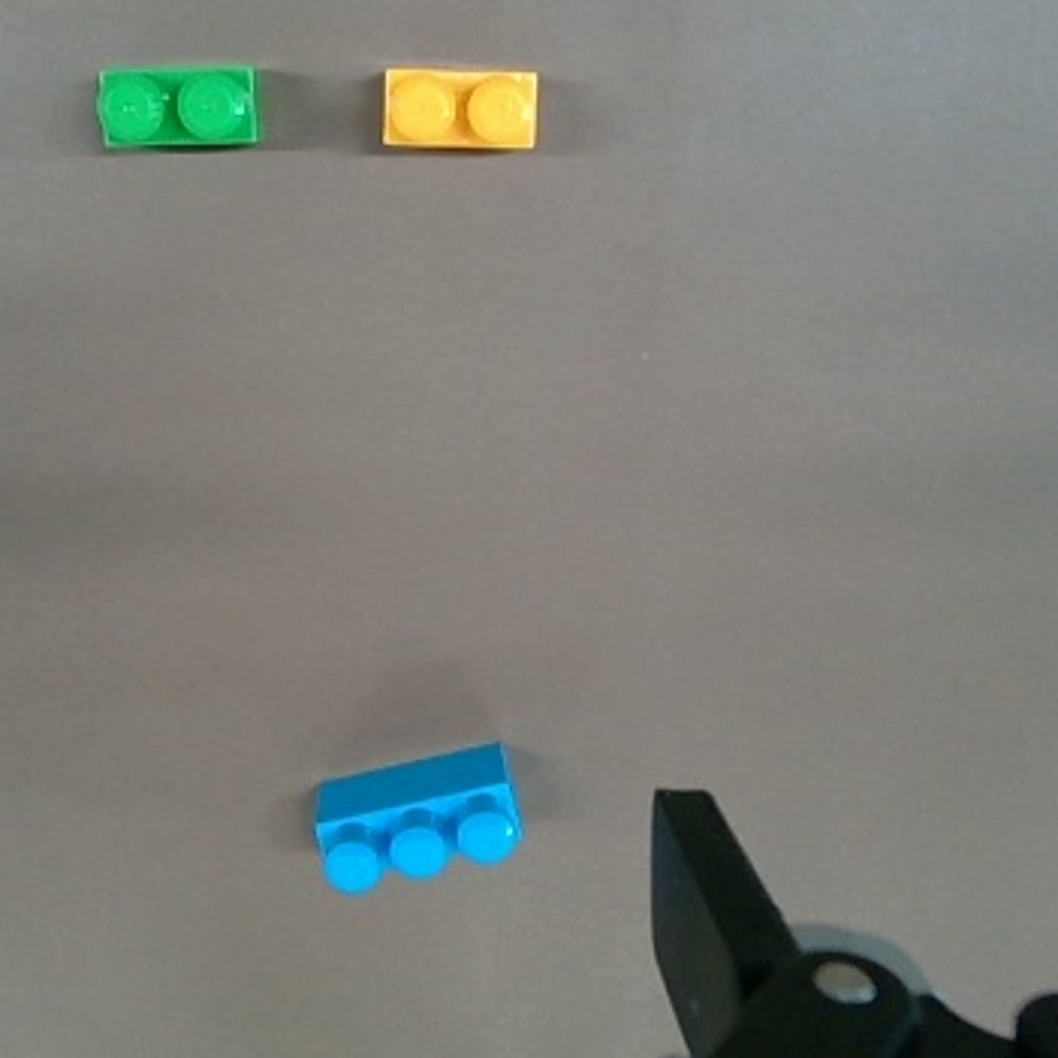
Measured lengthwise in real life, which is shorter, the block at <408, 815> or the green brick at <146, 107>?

the green brick

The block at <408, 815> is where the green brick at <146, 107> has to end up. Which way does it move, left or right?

right

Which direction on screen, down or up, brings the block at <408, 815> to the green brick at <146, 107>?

up

